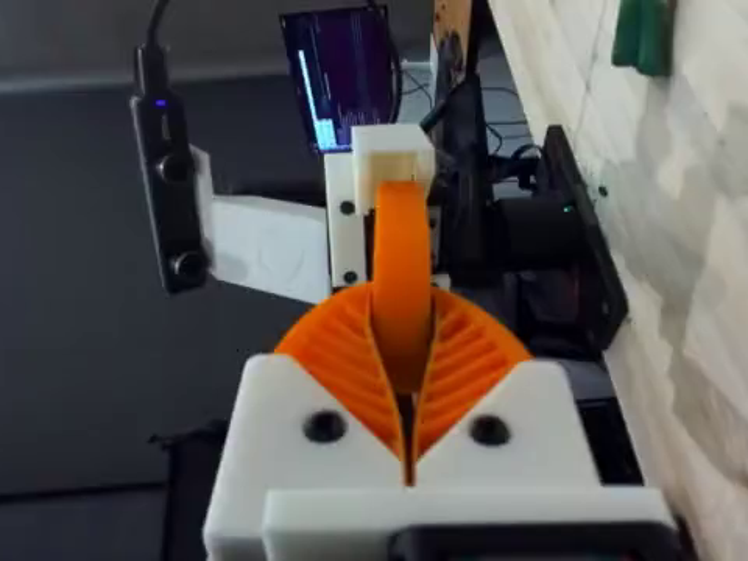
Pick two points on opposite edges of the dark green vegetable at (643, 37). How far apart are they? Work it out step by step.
Real size ~ 3.1 cm
Edges: (615, 37), (673, 39)
Size in the image = sqrt((673 - 615)**2 + (39 - 37)**2) = 58 px
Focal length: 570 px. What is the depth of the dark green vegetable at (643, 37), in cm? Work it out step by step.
Depth = focal length * real size / size in the image = 570 * 3.1 / 58 = 30.5 cm
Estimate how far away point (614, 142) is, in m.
0.403
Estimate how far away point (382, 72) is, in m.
2.136
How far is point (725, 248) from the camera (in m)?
0.283
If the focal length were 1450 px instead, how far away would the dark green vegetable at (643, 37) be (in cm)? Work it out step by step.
Depth = focal length * real size / size in the image = 1450 * 3.1 / 58 = 77.5 cm
